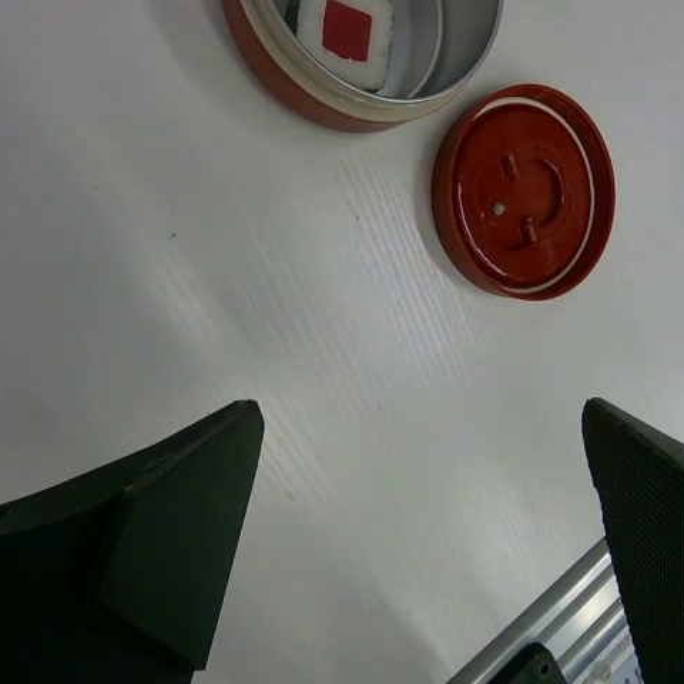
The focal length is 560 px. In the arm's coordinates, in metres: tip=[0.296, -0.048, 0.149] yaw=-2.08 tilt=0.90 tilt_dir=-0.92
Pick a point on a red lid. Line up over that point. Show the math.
Red lid: pixel (525, 181)
Spot straight below the gripper: (295, 363)
Offset right in the image ≈ 0.132 m
Offset up in the image ≈ 0.098 m
Image right, in the arm's axes = (cos(yaw), sin(yaw)) = (cos(-2.08), sin(-2.08)) = (-0.487, -0.873)
Image up, in the arm's axes = (-sin(yaw), cos(yaw)) = (0.873, -0.487)
Move = offset right × image right + offset up × image up = 0.132 × (-0.487, -0.873) + 0.098 × (0.873, -0.487) = (0.021, -0.163) m
Target = tip + move = (0.296, -0.048) + (0.021, -0.163) = (0.317, -0.211) m
Length of the move = √(0.021² + (-0.163)²) = 0.164 m
Lined up before the move (within 0.02 m)? 0.164 ≥ 0.02, so no
